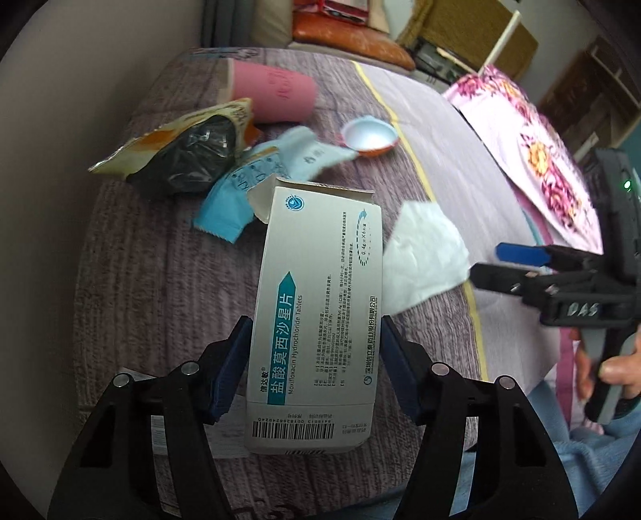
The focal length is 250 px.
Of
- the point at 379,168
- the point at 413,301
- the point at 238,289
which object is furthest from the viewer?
the point at 379,168

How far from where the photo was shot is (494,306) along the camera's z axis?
206 millimetres

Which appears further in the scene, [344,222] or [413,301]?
[413,301]

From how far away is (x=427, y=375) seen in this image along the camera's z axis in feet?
0.240

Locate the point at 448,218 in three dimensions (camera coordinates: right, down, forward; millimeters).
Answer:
(148, -46, 238)

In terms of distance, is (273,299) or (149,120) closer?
(273,299)

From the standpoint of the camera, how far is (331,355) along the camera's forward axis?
100mm

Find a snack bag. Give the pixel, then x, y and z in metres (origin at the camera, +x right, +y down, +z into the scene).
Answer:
(180,156), at (-0.086, -0.068, 0.133)

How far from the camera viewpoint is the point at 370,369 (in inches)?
4.06

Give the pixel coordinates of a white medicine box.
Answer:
(317, 280)

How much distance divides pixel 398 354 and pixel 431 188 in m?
0.227

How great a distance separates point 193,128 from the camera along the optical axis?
0.427ft

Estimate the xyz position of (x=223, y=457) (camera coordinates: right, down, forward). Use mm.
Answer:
(-55, 120, 106)

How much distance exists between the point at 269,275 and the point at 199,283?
73 millimetres

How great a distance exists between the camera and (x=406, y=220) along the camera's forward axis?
0.211 metres

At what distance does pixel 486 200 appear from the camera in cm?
28.3

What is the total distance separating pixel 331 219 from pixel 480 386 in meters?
0.101

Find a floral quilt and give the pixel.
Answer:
(533, 152)

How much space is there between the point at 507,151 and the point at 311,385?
82.0 cm

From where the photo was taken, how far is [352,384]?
0.099m

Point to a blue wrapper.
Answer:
(245, 185)
